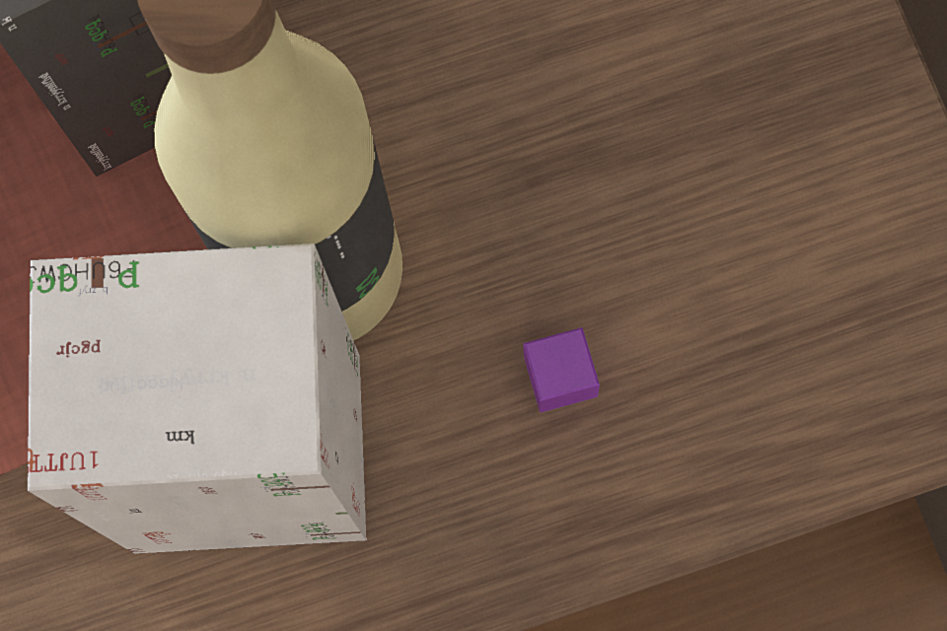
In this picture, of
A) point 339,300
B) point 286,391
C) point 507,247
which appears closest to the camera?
point 286,391

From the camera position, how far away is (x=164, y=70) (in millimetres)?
598

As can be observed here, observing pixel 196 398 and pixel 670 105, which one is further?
pixel 670 105

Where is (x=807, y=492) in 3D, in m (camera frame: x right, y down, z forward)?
(0.114, 0.060, 0.611)

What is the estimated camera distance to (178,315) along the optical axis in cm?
49.3

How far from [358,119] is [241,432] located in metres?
0.09

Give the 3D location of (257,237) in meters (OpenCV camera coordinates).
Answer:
(-0.060, -0.022, 0.501)

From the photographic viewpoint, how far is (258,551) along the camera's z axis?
24.10 inches

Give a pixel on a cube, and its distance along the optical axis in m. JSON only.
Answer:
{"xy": [560, 370], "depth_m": 0.603}

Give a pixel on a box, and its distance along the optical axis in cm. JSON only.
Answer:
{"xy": [196, 399], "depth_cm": 48.7}

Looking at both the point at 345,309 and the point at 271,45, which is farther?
the point at 345,309

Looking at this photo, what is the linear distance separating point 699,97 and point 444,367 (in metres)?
0.14

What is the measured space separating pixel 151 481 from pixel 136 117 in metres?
0.18

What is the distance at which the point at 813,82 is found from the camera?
64.9 cm

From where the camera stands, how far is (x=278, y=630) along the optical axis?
605 millimetres

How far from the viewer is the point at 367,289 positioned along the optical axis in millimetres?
587

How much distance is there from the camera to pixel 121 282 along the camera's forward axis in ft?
1.63

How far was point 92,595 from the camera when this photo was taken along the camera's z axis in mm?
610

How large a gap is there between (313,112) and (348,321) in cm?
14.4
